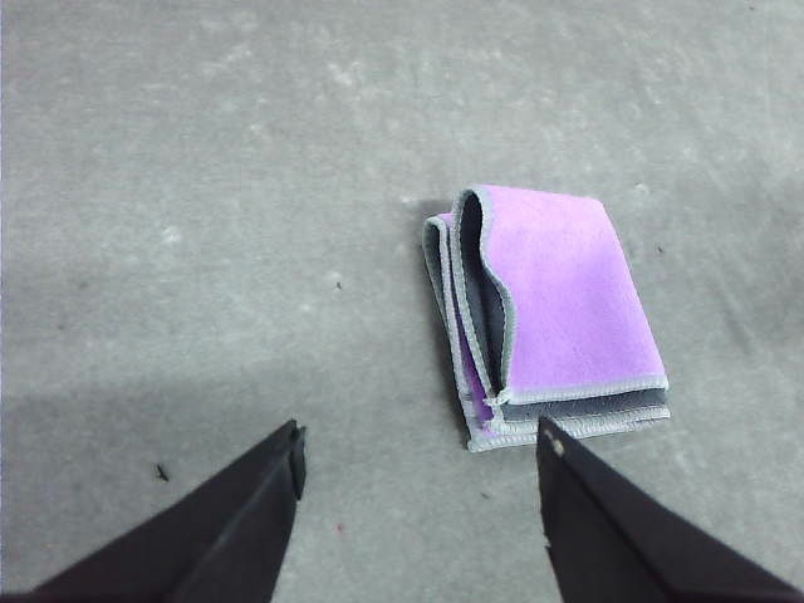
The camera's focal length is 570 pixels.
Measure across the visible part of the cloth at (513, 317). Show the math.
True span ≈ 10.7 cm
Endpoints: (446, 333), (635, 289)
Apparent span = √((635 − 446)² + (333 − 289)²) = 194 px
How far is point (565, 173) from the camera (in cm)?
37.7
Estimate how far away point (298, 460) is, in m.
0.117
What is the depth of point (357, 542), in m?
0.242
